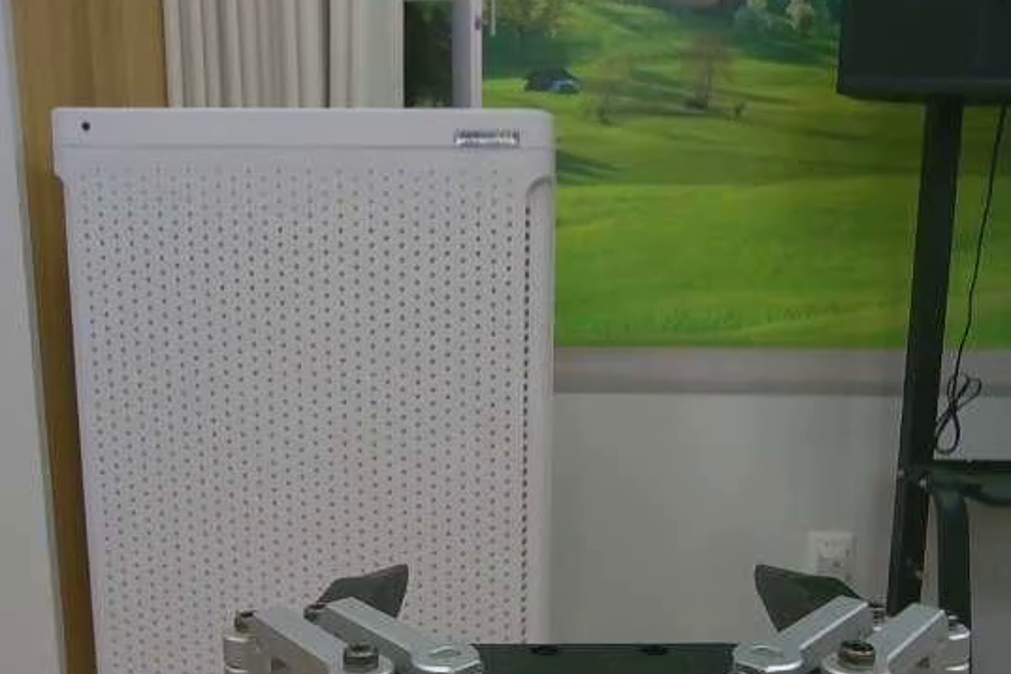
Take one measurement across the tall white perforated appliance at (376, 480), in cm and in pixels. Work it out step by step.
Actual size ≈ 55.8 cm
Edge pixels: (85, 480), (548, 480)
Size in the image = 548 − 85 = 463 px
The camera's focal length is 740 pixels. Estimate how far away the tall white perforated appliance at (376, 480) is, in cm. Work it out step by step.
Depth = focal length × actual size / size in the image = 740 × 55.8 / 463 = 89.2 cm
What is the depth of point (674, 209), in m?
1.324
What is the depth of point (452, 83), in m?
1.305
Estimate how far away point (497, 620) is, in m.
0.886
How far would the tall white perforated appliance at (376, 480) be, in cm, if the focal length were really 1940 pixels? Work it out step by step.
Depth = focal length × actual size / size in the image = 1940 × 55.8 / 463 = 233.8 cm
